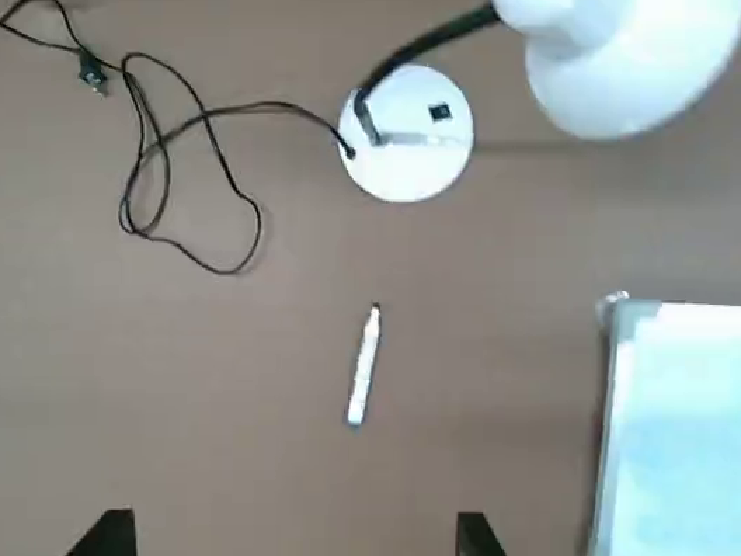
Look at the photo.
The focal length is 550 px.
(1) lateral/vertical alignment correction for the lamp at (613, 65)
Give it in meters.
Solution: The offset is 0.160 meters to the right and 0.182 meters up.
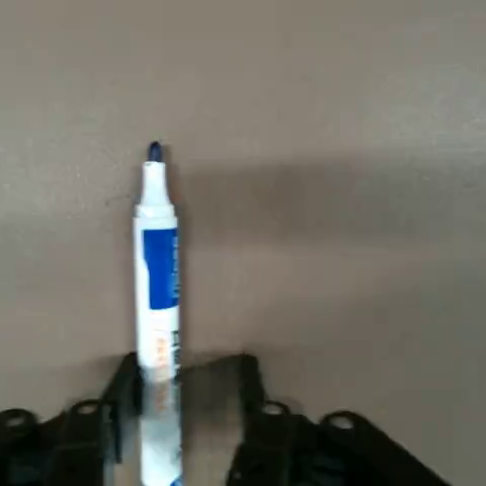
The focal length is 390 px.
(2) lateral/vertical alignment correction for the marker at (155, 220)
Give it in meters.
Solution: The offset is 0.010 meters to the left and 0.063 meters up.
